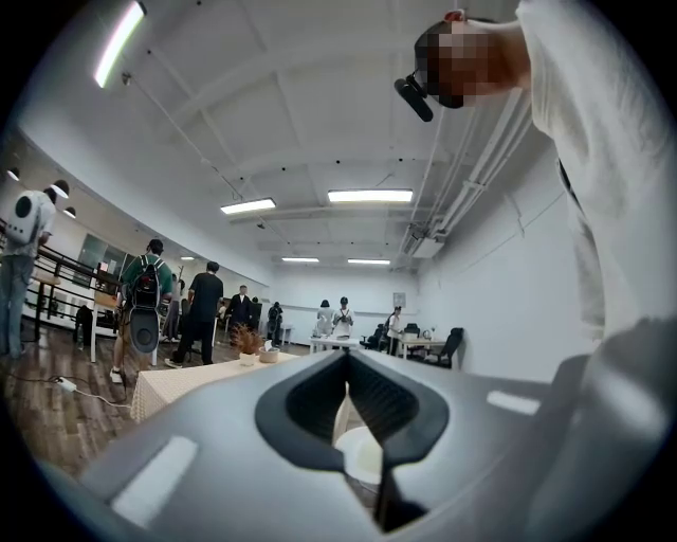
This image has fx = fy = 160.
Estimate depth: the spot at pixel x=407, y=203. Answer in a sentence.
The picture puts the spot at pixel x=407, y=203 at a depth of 2.96 meters.
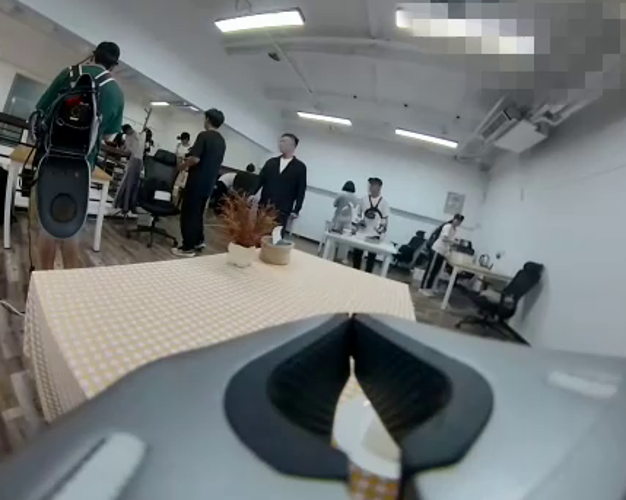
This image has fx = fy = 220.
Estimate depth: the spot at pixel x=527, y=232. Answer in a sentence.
The picture puts the spot at pixel x=527, y=232 at a depth of 2.35 meters.
